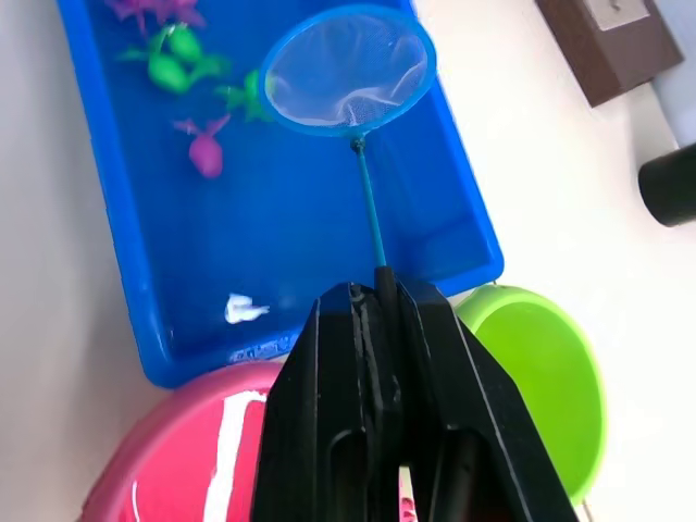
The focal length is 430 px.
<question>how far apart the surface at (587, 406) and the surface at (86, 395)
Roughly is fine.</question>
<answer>26 centimeters</answer>
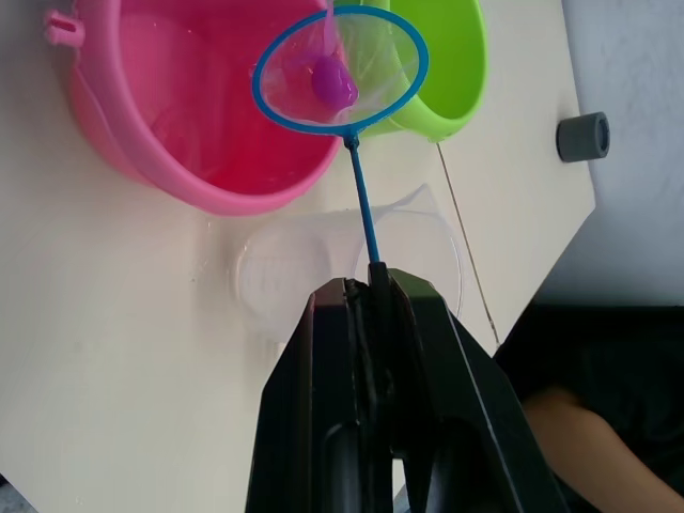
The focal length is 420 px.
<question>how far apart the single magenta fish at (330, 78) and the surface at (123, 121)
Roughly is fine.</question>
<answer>8 centimeters</answer>
